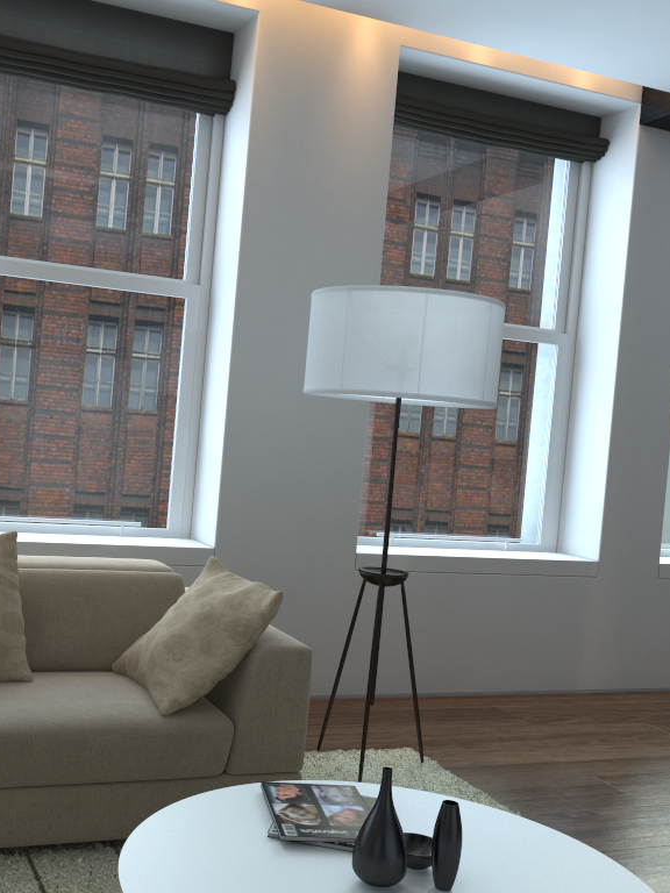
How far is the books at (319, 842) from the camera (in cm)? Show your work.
Edge pixels: (266, 832), (376, 800)
Real size ≈ 24.3 cm
Size in the image = √((376 − 266)² + (832 − 800)²) = 115 px
Focal length ≈ 1030 px
Depth = focal length × real size ÷ size in the image = 1030 × 24.3 ÷ 115 = 217.6 cm
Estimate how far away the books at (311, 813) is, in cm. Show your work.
Edge pixels: (263, 792), (374, 800)
Real size ≈ 23.8 cm
Size in the image = √((374 − 263)² + (800 − 792)²) = 111 px
Depth = focal length × real size ÷ size in the image = 1030 × 23.8 ÷ 111 = 220.8 cm
